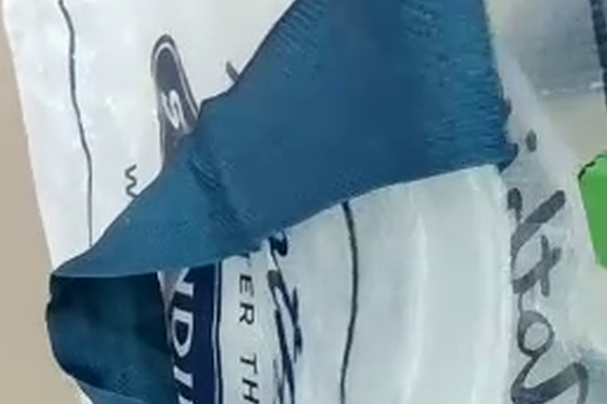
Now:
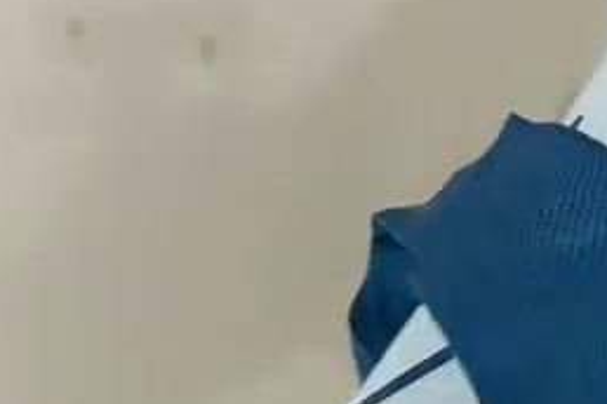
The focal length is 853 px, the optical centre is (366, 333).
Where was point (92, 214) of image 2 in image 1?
out of view
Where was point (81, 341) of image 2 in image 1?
out of view
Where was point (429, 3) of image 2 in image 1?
out of view
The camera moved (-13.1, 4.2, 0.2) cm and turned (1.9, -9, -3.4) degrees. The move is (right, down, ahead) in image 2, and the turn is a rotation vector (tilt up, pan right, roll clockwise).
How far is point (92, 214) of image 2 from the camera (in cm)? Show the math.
In image 1: out of view, so can't triangulate
Depth: about 35.6 cm
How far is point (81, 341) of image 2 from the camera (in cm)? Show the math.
In image 1: out of view, so can't triangulate
Depth: about 37.1 cm
